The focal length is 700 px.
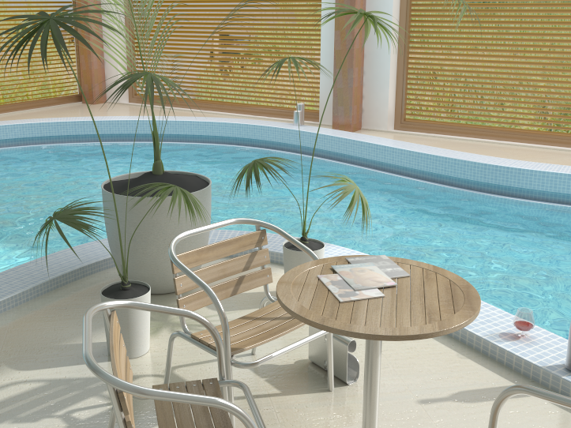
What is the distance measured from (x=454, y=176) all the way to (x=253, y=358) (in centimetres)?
473

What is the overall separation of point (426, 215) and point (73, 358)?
13.4ft

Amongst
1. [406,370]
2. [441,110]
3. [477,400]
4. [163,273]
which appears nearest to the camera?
[477,400]

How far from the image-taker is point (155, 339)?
365cm

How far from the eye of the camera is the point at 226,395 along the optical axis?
262 centimetres

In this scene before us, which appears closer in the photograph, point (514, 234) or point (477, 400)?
point (477, 400)

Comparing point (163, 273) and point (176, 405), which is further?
point (163, 273)

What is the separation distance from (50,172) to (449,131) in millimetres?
5098

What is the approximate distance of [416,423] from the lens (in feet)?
9.76

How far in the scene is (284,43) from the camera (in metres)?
10.6

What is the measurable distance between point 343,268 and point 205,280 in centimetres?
69

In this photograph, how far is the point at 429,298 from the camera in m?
2.42

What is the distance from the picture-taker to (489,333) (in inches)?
142

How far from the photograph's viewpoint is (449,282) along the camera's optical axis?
258 cm

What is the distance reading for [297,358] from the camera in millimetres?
3487

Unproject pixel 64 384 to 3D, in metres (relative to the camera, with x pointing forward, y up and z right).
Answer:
(3.21, -0.78, -1.02)

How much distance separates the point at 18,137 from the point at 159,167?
634 centimetres

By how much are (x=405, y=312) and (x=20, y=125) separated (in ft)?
28.0

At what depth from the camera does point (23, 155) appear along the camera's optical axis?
9146 millimetres

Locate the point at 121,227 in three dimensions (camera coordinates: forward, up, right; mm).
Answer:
(3987, -80, -944)

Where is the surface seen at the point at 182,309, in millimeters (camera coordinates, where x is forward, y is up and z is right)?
(2485, -340, -365)

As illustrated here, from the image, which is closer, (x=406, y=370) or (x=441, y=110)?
(x=406, y=370)

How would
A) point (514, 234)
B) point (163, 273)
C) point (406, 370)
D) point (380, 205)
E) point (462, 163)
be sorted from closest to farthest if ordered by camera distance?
point (406, 370) → point (163, 273) → point (514, 234) → point (380, 205) → point (462, 163)
